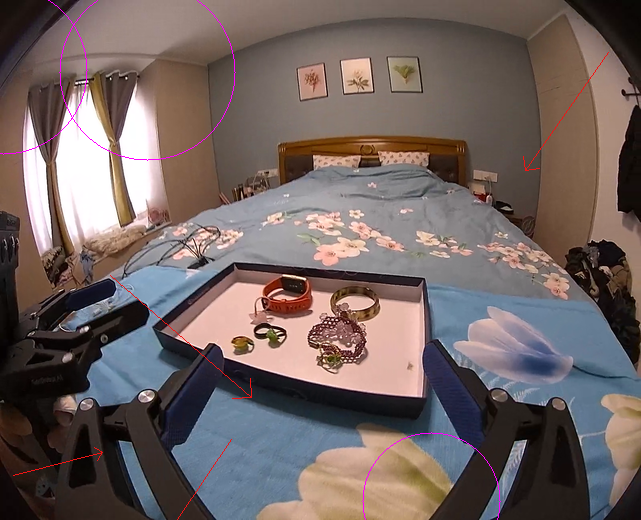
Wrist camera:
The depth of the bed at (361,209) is 1008mm.
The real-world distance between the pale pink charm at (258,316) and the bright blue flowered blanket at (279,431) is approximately 153mm.
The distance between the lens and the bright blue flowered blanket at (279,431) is 167mm.
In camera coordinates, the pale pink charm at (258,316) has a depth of 293mm.
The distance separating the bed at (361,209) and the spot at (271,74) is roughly 2174mm.
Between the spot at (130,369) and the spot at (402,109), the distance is 2448mm.
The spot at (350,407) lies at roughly 179mm from the camera.
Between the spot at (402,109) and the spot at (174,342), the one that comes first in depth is the spot at (174,342).
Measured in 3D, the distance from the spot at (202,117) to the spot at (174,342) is 3062mm.
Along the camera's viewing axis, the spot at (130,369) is 217mm out.
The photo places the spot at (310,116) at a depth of 2054mm.
